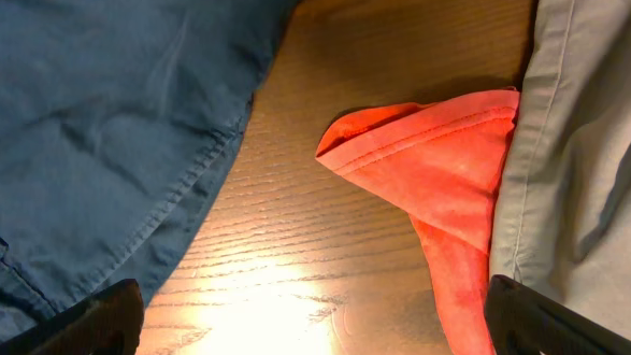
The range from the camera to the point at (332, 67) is 21.6 centimetres.
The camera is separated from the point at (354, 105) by 21.8 centimetres.
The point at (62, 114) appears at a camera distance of 22.0 centimetres.
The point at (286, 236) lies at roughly 22.6 centimetres from the camera.
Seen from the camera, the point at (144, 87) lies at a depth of 21.8 centimetres.
